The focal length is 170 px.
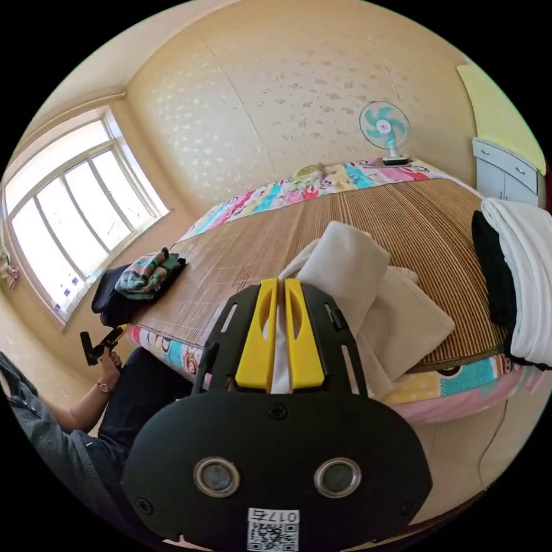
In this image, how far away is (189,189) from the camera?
7.406 ft

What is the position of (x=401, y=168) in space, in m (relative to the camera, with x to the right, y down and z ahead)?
(0.983, -0.867, 0.923)

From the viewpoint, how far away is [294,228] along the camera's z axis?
30.48 inches

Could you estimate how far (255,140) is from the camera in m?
1.560

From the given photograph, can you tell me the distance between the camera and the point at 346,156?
4.718ft

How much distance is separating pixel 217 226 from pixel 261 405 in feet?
4.961

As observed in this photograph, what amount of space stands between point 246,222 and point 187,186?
6.375ft

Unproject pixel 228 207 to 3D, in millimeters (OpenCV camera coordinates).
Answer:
(-557, -803, 1816)

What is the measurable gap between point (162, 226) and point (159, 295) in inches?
70.26

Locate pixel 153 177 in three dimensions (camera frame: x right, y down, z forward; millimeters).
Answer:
(-1893, -1565, 1912)

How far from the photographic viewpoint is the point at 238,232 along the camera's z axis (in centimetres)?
103.1

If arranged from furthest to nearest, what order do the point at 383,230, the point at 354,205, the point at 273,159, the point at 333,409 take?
the point at 273,159
the point at 354,205
the point at 383,230
the point at 333,409

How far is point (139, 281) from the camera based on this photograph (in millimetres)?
720

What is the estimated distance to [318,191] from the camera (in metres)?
1.067

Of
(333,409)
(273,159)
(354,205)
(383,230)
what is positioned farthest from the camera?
(273,159)

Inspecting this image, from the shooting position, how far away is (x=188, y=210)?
2463 mm

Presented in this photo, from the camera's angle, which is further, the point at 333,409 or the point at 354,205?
the point at 354,205

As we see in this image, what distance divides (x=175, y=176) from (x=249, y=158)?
1.347 metres

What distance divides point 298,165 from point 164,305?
1894mm

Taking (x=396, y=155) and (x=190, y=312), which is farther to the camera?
(x=396, y=155)

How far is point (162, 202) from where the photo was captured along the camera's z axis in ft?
6.818

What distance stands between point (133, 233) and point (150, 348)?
87.17 inches

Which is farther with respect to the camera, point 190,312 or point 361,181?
point 361,181
